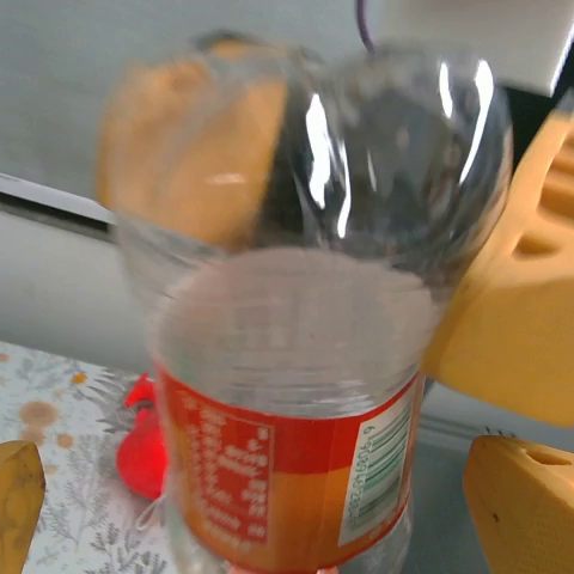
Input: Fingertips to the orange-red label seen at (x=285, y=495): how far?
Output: ~1.3 centimetres.
